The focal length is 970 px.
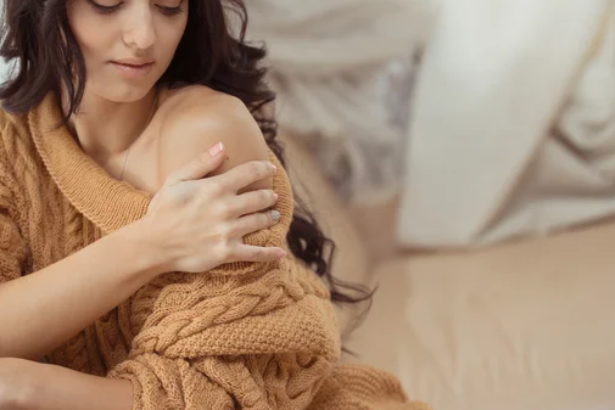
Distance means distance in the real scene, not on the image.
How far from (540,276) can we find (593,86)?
49cm

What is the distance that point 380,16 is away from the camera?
2404mm

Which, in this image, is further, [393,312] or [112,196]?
[393,312]

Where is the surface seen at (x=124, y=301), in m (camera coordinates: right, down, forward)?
(-0.23, 0.12, 1.21)

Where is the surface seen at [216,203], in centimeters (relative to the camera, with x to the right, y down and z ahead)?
(-11, 0, 113)

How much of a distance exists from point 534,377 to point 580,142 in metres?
0.73

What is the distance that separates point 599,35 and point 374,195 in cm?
67

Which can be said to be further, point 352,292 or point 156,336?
point 352,292

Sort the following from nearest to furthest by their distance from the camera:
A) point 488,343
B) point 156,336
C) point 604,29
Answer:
point 156,336 < point 488,343 < point 604,29

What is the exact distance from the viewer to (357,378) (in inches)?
53.9

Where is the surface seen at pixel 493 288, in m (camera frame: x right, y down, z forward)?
(0.41, 0.18, 2.14)

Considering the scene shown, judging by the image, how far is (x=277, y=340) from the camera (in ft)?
3.67

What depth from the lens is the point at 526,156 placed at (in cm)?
232

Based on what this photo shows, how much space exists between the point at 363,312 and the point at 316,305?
0.64m

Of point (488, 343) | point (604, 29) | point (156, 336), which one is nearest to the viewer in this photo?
point (156, 336)

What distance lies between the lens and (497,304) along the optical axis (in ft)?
6.80

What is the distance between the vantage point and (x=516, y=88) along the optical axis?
91.7 inches

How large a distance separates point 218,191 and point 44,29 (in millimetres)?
286

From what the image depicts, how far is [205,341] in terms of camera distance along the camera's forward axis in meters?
1.09

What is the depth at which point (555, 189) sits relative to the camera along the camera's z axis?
239 cm

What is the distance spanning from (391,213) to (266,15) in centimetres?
60

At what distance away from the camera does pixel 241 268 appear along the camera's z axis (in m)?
1.14

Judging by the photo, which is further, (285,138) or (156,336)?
(285,138)
